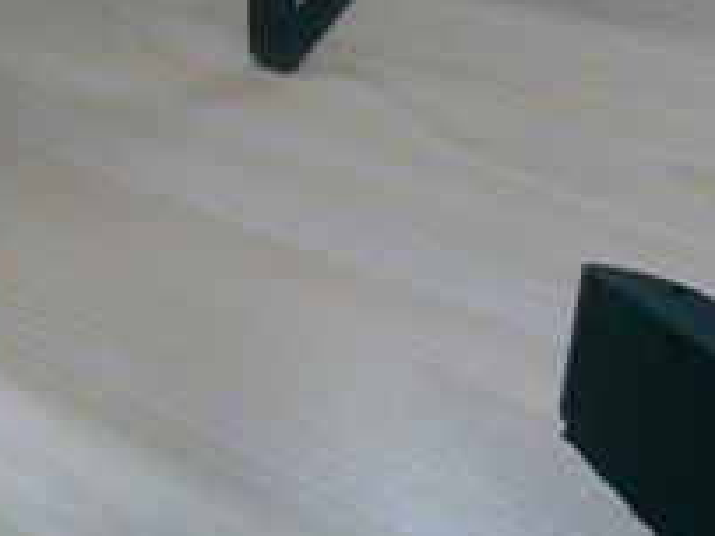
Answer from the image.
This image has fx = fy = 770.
<question>depth from camera for the spot at (156, 283)
In centimetres, please. Tell me briefly.</question>
<answer>Around 16.8 centimeters.</answer>
<question>I'm trying to figure out if the spot at (325, 484) or the spot at (547, 213) is closer to the camera. Which? Answer in a sentence.</question>
<answer>That's the spot at (325, 484).</answer>
<question>Along the viewing direction, how far away is the spot at (12, 290) in centimetres? Answer in a sentence.</question>
<answer>The spot at (12, 290) sits about 16.1 centimeters away.</answer>
<question>the depth at the spot at (244, 354) in centimetres? Answer in a sentence.</question>
<answer>The spot at (244, 354) sits about 15.7 centimeters away.</answer>
